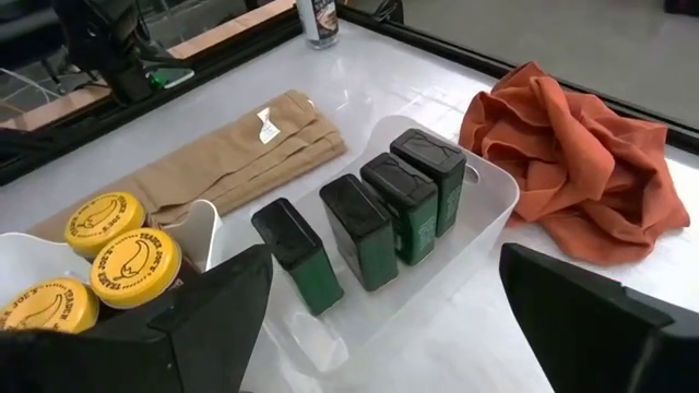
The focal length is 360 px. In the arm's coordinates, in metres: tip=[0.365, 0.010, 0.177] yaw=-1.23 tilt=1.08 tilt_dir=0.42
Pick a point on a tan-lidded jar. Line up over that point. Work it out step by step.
Tan-lidded jar: pixel (57, 306)
Spot straight below the gripper: below the picture
Gap right in the picture ≈ -0.188 m
Gap up in the picture ≈ 0.025 m
Picture right, in the arm's axes = (cos(yaw), sin(yaw)) = (cos(-1.23), sin(-1.23)) = (0.334, -0.942)
Picture up, in the arm's axes = (-sin(yaw), cos(yaw)) = (0.942, 0.334)
Move = gap right × picture right + gap up × picture up = -0.188 × (0.334, -0.942) + 0.025 × (0.942, 0.334) = (-0.039, 0.185) m
Target = tip + move = (0.365, 0.010) + (-0.039, 0.185) = (0.326, 0.195) m
Distance to move = √((-0.039)² + 0.185²) = 0.189 m
Lined up to begin with (within 0.02 m)? 0.189 ≥ 0.02, so no
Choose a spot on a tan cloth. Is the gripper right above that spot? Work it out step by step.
Tan cloth: pixel (224, 168)
Spot straight below the gripper: below the picture
Gap right in the picture ≈ -0.193 m
Gap up in the picture ≈ 0.242 m
Picture right, in the arm's axes = (cos(yaw), sin(yaw)) = (cos(-1.23), sin(-1.23)) = (0.334, -0.942)
Picture up, in the arm's axes = (-sin(yaw), cos(yaw)) = (0.942, 0.334)
Move = gap right × picture right + gap up × picture up = -0.193 × (0.334, -0.942) + 0.242 × (0.942, 0.334) = (0.164, 0.263) m
Target = tip + move = (0.365, 0.010) + (0.164, 0.263) = (0.529, 0.273) m
Distance to move = √(0.164² + 0.263²) = 0.310 m
Lined up (within 0.02 m)? 0.310 ≥ 0.02, so no
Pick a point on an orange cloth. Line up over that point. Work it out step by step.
Orange cloth: pixel (581, 154)
Spot straight below the gripper: below the picture
Gap right in the picture ≈ 0.156 m
Gap up in the picture ≈ 0.159 m
Picture right, in the arm's axes = (cos(yaw), sin(yaw)) = (cos(-1.23), sin(-1.23)) = (0.334, -0.942)
Picture up, in the arm's axes = (-sin(yaw), cos(yaw)) = (0.942, 0.334)
Move = gap right × picture right + gap up × picture up = 0.156 × (0.334, -0.942) + 0.159 × (0.942, 0.334) = (0.202, -0.094) m
Target = tip + move = (0.365, 0.010) + (0.202, -0.094) = (0.567, -0.084) m
Distance to move = √(0.202² + (-0.094)²) = 0.223 m
Lined up to begin with (within 0.02 m)? 0.223 ≥ 0.02, so no
